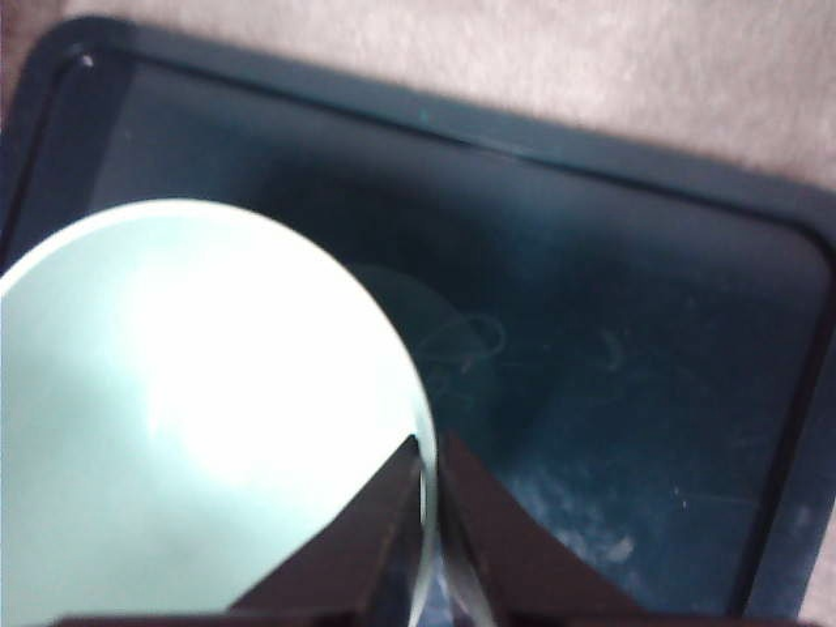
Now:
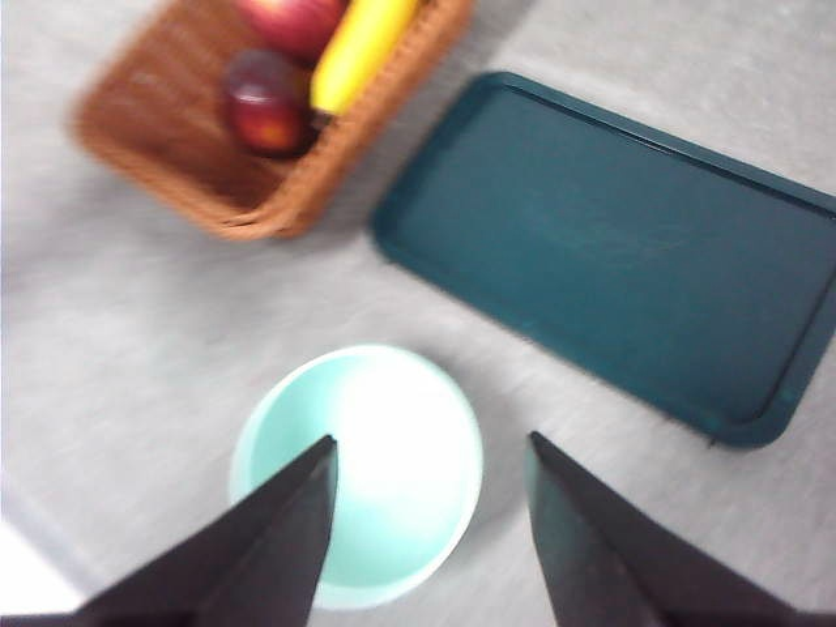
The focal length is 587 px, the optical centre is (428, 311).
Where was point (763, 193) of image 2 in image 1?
[639, 200]
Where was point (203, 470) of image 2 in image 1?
out of view
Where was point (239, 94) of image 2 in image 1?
out of view
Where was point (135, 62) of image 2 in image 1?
out of view
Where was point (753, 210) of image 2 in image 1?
[622, 247]
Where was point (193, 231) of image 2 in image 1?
out of view
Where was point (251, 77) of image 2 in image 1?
out of view
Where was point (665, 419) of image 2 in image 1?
out of view
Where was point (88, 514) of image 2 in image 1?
out of view
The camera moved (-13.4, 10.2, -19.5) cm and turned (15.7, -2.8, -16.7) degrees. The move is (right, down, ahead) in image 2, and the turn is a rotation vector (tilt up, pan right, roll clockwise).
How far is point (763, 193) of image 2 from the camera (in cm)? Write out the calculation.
In image 1: (639, 200)
Lens distortion: small
Corrected for the turn = (639, 200) rotated by (-15.7, 2.8, 16.7) degrees = (672, 430)
Disparity in y = 430 - 193 = 237 px
Pixels from centre = 430 - 311 = 119 px
Depth = (focal length · move down - pixels from centre · move ahead) / disparity = (587 · 10.2 - 119 · (-19.5)) / 237 = (5987.4 - (-2320.5)) / 237 = 8307.9 / 237 = 35.1 cm
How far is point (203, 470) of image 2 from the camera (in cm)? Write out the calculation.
In image 1: out of view, so can't triangulate
Depth by eye ≈ 35.4 cm
